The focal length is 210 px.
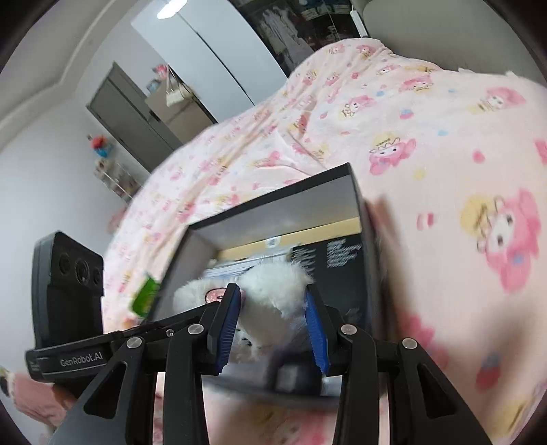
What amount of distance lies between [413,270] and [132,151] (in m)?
3.159

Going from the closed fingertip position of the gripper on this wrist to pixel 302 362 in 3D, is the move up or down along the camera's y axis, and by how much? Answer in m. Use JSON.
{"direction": "down", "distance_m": 0.078}

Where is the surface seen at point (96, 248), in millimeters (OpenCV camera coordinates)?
(-1900, 146, 1727)

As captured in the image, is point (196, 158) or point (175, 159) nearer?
point (196, 158)

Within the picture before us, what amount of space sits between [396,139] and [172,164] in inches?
43.02

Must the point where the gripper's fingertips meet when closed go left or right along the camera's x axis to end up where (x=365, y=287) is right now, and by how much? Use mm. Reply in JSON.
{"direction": "right", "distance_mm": 87}

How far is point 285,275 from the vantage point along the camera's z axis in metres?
0.116

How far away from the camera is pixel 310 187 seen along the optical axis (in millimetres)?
245

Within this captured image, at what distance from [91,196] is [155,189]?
64.55 inches

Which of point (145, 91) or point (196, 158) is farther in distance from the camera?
point (145, 91)

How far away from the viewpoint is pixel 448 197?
0.513 ft

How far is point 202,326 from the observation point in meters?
0.074

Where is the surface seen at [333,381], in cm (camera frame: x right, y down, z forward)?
(5.2, 12.1, 13.7)

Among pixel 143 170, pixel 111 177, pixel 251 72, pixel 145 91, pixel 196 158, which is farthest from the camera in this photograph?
pixel 143 170

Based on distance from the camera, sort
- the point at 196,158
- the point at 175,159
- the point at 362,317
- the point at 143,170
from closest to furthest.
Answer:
the point at 362,317, the point at 196,158, the point at 175,159, the point at 143,170

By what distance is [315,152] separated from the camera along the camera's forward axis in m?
0.391

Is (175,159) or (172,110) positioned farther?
(172,110)

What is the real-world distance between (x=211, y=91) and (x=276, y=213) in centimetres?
171.9

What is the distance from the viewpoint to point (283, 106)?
0.721 metres

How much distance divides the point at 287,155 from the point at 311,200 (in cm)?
24.6

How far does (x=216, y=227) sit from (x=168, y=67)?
77.31 inches

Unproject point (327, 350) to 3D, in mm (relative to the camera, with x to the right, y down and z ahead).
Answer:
(20, 42, 66)

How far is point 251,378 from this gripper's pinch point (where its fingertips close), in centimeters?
12.0

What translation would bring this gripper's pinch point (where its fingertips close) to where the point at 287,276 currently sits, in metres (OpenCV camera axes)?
(0.008, -0.013, -0.014)

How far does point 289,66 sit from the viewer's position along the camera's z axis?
1.279 meters

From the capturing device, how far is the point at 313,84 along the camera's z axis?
634 mm

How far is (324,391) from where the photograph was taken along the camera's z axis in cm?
13.6
